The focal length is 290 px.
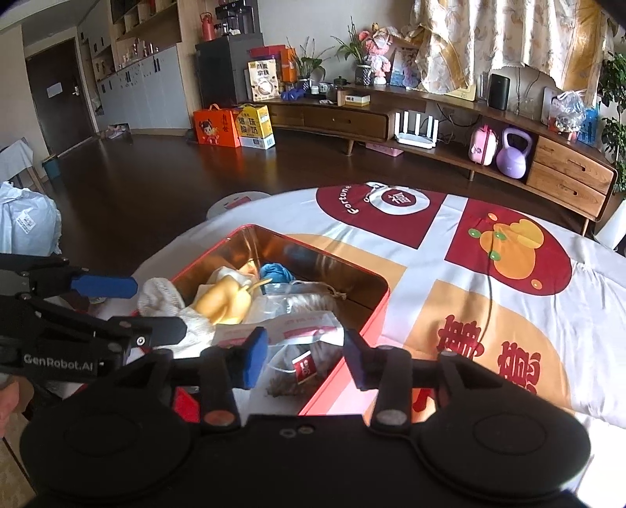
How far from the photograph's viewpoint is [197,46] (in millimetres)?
1749

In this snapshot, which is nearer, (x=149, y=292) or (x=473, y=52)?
(x=149, y=292)

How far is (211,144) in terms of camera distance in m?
2.21

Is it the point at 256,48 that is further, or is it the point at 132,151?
the point at 132,151

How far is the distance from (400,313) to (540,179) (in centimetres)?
146.5

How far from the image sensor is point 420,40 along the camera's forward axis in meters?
1.20

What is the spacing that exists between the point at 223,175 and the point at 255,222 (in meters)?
1.49

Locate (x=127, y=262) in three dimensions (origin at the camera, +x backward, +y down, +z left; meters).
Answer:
(-1.240, -0.022, 0.881)

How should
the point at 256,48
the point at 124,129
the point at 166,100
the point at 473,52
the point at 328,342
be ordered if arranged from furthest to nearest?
the point at 124,129, the point at 166,100, the point at 256,48, the point at 473,52, the point at 328,342

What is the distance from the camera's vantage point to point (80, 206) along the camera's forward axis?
1791 millimetres

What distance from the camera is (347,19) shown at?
1407mm

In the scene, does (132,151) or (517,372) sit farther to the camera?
(132,151)

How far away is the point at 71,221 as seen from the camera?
1636 millimetres

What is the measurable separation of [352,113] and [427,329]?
5.311ft

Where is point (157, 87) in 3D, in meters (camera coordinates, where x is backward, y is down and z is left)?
(-2.311, -1.859, 1.553)

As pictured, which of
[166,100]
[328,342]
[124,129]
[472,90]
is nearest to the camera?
[328,342]

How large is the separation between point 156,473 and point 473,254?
0.42m

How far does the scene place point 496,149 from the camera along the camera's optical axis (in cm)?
125.0

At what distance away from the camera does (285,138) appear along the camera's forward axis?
210.6cm

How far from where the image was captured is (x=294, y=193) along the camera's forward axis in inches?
19.98

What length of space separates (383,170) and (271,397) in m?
1.64

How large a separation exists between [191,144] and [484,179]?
234.0 cm

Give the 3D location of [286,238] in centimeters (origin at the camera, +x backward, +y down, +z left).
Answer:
(-31.4, -3.0, 2.2)
